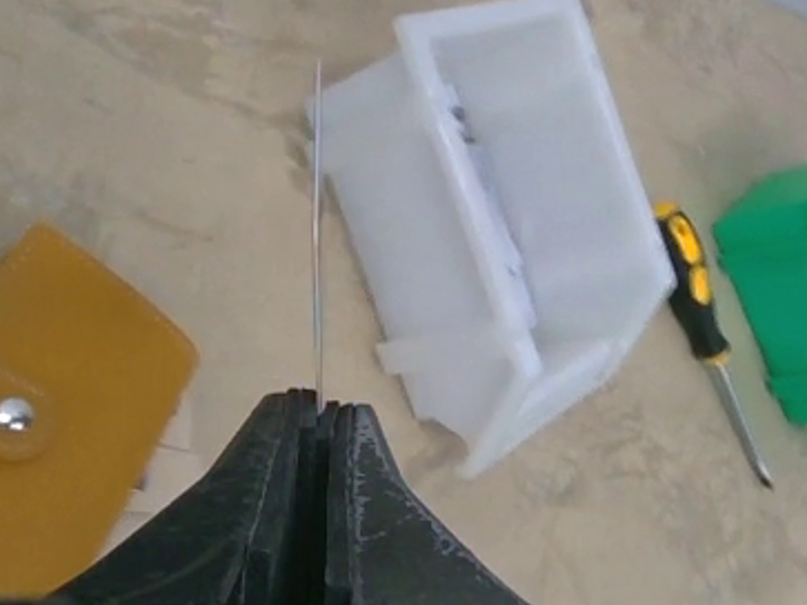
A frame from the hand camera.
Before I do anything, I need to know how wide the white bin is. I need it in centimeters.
13.2 cm

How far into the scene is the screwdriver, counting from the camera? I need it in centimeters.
56.2 cm

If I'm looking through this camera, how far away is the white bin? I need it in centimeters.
37.2 cm

